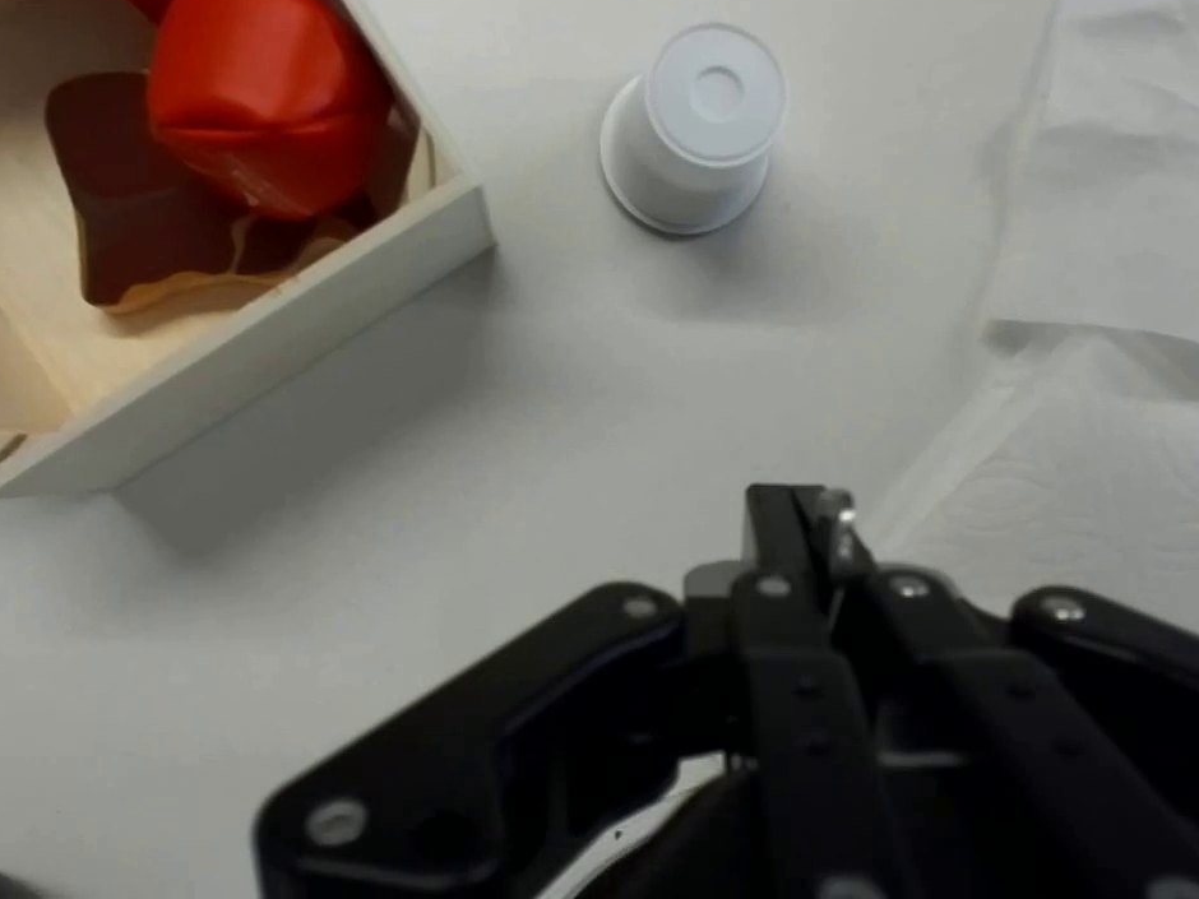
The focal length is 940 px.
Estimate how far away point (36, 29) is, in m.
0.263
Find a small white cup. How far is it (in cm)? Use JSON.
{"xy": [694, 116], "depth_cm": 23.1}
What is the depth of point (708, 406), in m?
0.278
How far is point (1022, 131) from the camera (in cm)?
28.5
